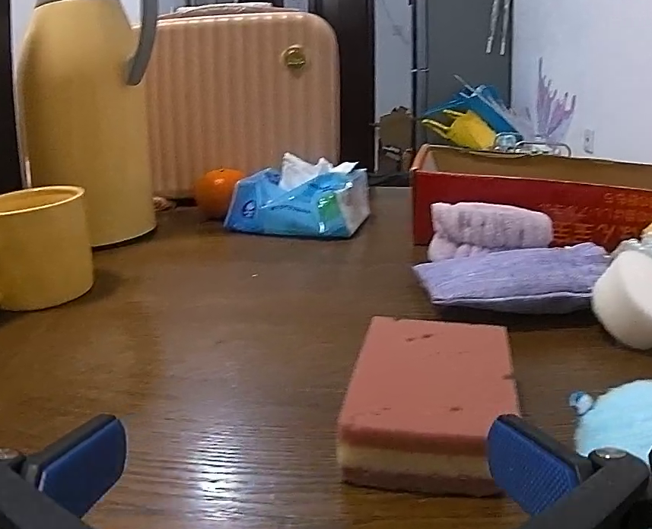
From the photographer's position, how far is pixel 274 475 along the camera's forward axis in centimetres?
22.1

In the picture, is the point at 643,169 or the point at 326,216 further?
the point at 643,169

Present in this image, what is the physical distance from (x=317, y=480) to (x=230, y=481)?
0.115 ft

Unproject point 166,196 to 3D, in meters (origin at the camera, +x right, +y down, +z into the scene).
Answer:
(-0.198, -0.086, 0.690)

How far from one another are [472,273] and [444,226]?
95 millimetres

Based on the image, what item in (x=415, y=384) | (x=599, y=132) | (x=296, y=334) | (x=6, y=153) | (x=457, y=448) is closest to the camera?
(x=457, y=448)

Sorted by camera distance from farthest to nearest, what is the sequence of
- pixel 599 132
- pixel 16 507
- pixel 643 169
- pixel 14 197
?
pixel 599 132, pixel 643 169, pixel 14 197, pixel 16 507

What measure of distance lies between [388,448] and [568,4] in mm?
2373

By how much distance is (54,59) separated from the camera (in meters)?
0.461

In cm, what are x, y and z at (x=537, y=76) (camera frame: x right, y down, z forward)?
(102.5, -91.3, 252.3)

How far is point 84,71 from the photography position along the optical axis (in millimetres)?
472

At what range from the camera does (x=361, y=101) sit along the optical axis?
4.760m

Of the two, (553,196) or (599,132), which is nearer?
(553,196)

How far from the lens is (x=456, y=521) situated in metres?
0.193

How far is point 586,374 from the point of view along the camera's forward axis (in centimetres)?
29.5

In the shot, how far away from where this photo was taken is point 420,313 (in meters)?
0.381

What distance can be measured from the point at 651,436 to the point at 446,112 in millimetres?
2920

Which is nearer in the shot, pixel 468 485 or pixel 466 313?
pixel 468 485

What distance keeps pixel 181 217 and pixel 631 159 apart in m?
1.522

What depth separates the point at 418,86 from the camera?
3.125 metres

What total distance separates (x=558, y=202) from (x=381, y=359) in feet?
1.033

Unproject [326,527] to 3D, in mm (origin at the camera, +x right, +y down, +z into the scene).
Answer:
(1, 95, 191)

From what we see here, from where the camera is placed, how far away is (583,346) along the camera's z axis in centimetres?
32.8
